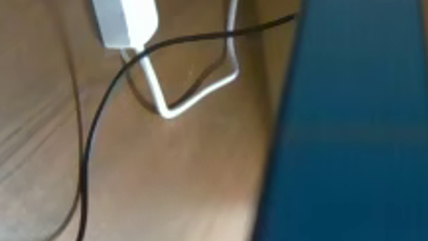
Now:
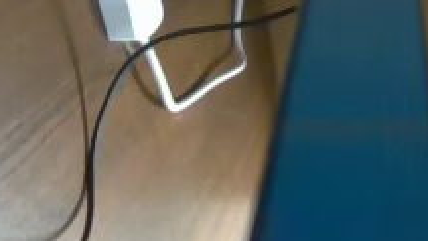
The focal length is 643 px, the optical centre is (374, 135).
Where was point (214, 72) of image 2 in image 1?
[206, 80]
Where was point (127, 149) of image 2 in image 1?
[121, 154]
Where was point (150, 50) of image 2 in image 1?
[145, 58]
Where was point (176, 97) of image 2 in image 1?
[170, 104]
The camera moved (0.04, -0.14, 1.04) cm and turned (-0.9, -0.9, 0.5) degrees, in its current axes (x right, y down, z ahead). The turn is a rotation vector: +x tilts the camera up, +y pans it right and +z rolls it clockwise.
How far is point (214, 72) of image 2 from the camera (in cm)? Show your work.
Match in image 1: (206, 80)
Lens distortion: small
With the camera's turn undone = (206, 80) rotated by (0.9, 0.9, -0.5) degrees = (216, 71)
Parallax in x = 216 - 214 = 2 px, too small to triangulate
Depth by eye: about 71.6 cm
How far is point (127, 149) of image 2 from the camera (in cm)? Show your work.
Match in image 1: (121, 154)
Lens distortion: small
With the camera's turn undone = (121, 154) rotated by (0.9, 0.9, -0.5) degrees = (133, 146)
Parallax in x = 133 - 127 = 6 px, too small to triangulate
Depth by eye: about 52.8 cm
